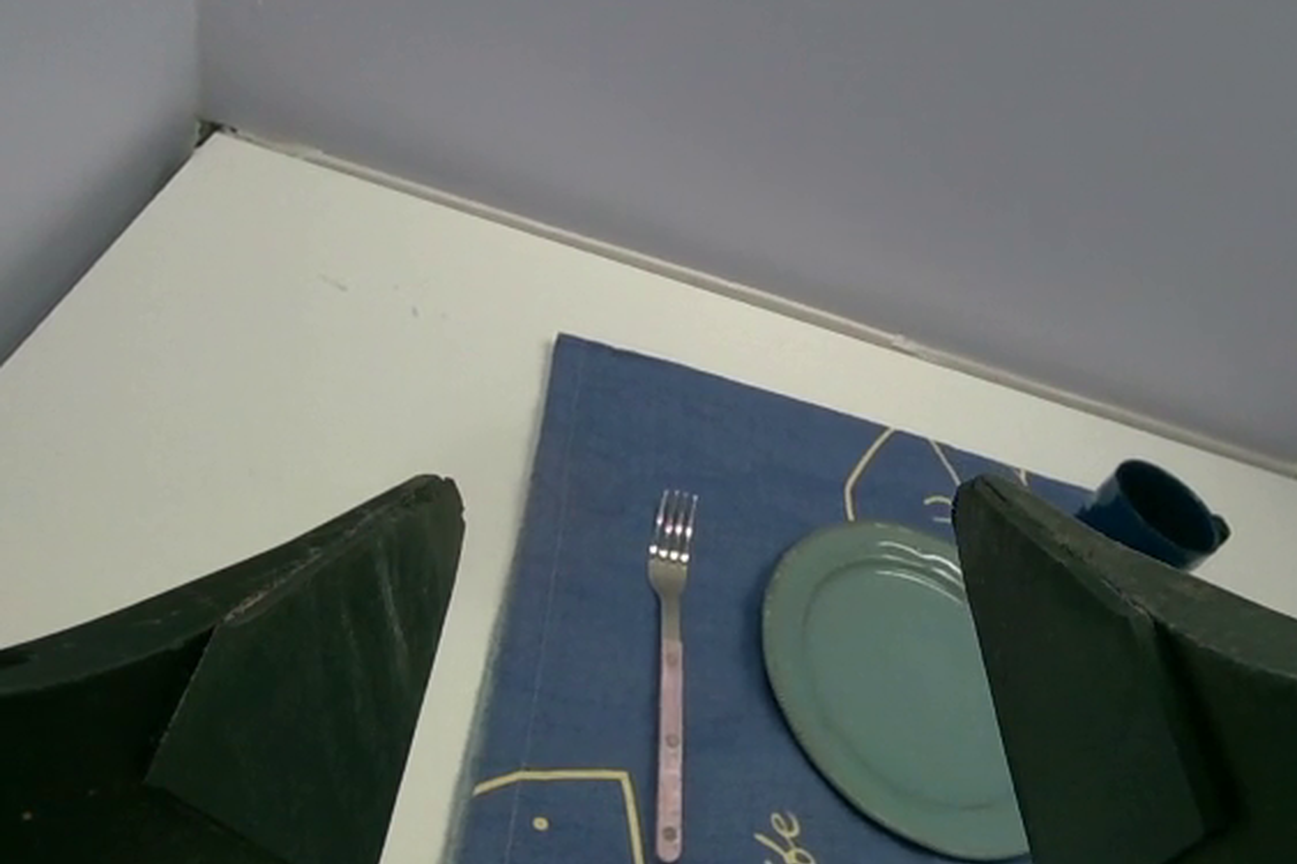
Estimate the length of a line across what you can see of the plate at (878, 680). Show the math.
Physical span ≈ 19.8 cm
Edges: (840, 525), (917, 841)
Span in pixels = √((917 − 840)² + (841 − 525)²) = 325 px
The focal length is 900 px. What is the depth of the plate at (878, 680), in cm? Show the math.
Depth = focal length × physical span / span in pixels = 900 × 19.8 / 325 = 54.8 cm
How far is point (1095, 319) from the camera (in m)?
0.845
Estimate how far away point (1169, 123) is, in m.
0.720
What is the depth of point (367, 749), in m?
0.113
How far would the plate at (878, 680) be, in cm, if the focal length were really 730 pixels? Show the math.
Depth = focal length × physical span / span in pixels = 730 × 19.8 / 325 = 44.5 cm
